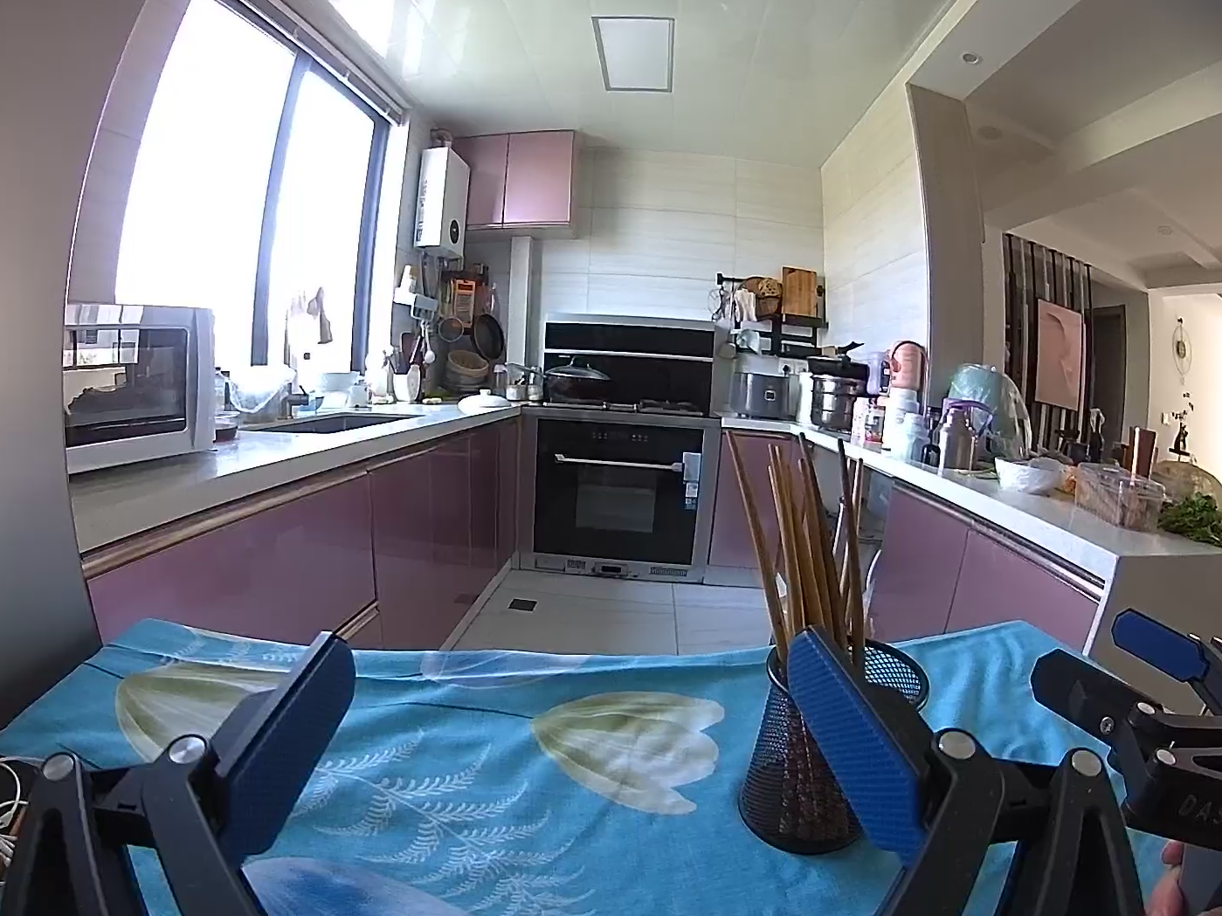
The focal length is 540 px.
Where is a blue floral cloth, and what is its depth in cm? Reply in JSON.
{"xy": [514, 853], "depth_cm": 22.5}
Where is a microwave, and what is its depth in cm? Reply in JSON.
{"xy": [135, 368], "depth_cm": 61.3}
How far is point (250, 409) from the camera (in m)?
1.313
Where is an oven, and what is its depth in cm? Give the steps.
Pixel: (620, 490)
Opposite edges: (524, 486), (713, 501)
Size in pixels = sqrt((713 - 524)^2 + (501 - 486)^2) = 190 px
Physical size: about 87.9 cm
Depth = focal length * physical size / size in pixels = 540 * 87.9 / 190 = 249.8 cm
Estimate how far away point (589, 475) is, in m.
2.485
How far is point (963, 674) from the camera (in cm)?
37.1
